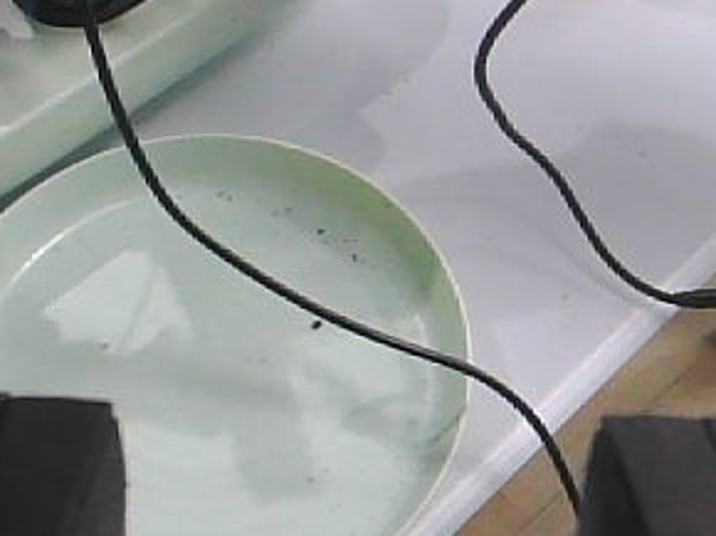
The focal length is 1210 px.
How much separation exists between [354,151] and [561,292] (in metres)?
0.101

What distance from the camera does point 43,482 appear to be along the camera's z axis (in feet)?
0.323

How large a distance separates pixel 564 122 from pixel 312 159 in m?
0.112

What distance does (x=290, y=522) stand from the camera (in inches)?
15.64

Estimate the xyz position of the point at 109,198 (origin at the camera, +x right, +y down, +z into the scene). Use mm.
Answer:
(-93, -26, 456)

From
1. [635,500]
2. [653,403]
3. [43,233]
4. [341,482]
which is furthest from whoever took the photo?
[653,403]

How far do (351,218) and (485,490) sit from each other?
11.3 centimetres

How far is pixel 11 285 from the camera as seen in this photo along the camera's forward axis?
437mm

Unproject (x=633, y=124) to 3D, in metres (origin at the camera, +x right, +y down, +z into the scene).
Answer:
(0.113, -0.059, 0.494)

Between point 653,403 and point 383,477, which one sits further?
point 653,403

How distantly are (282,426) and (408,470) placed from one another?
0.045 m

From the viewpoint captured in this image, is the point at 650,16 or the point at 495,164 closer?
the point at 495,164

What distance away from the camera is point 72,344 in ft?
1.405

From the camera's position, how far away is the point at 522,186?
476mm

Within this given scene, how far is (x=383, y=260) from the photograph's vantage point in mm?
449

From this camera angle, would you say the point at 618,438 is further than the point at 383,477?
No

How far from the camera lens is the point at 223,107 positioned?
0.492m

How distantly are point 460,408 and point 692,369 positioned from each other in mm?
995

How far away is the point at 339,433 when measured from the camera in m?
0.413

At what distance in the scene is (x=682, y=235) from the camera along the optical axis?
46.6 cm

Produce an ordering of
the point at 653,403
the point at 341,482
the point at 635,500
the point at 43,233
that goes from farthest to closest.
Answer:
the point at 653,403, the point at 43,233, the point at 341,482, the point at 635,500

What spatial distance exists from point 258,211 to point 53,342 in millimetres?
90

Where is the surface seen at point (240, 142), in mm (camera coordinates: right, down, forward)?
(-44, -48, 455)
